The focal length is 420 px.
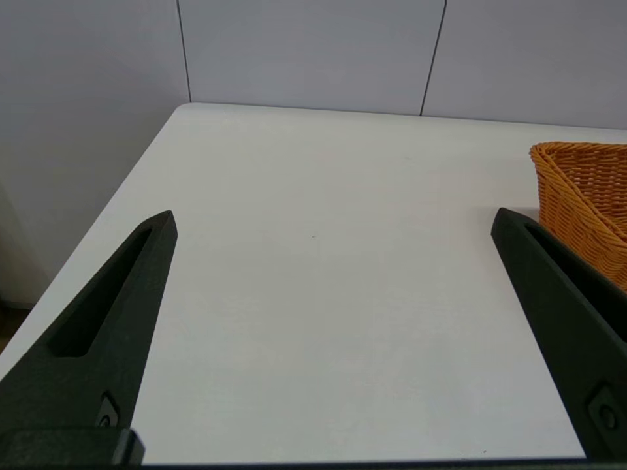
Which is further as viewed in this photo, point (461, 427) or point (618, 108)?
point (618, 108)

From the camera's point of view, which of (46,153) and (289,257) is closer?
(289,257)

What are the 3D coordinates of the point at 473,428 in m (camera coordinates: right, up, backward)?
(0.114, -0.138, -0.297)

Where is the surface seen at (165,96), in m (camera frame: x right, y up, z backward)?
(-0.241, 0.224, -0.683)

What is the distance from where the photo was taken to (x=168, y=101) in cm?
68.8

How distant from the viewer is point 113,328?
0.251ft

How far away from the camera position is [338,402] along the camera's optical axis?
30.5 cm

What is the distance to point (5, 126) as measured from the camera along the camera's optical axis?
2.355 feet

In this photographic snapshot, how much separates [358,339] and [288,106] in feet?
1.536

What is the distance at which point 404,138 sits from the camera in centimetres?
65.1

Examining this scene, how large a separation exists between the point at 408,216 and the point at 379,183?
7.3 cm

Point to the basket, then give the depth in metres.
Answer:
(624, 188), 0.492 metres

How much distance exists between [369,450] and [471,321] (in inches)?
6.19

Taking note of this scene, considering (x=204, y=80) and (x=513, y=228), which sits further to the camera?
(x=204, y=80)

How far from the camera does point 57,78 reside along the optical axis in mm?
661

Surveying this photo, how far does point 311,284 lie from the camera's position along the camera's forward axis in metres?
0.395

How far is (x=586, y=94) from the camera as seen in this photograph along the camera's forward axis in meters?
0.692

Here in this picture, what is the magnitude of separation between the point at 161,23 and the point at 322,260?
448mm
